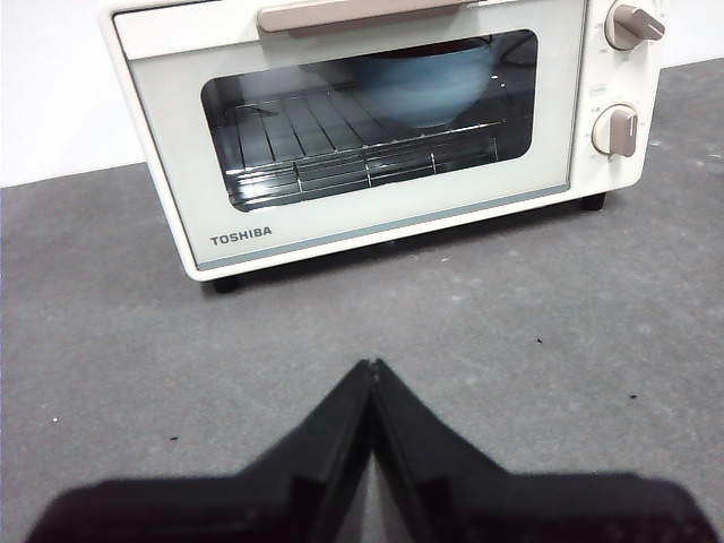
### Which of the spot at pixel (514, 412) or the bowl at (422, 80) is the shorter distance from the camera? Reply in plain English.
Looks like the spot at pixel (514, 412).

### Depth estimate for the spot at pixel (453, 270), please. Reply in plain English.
Around 39.6 cm.

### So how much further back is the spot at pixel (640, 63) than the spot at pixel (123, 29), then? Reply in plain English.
The gap is 8.0 cm.

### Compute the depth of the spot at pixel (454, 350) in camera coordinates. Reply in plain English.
31.8 cm from the camera.

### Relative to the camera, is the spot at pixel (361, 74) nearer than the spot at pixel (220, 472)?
No.

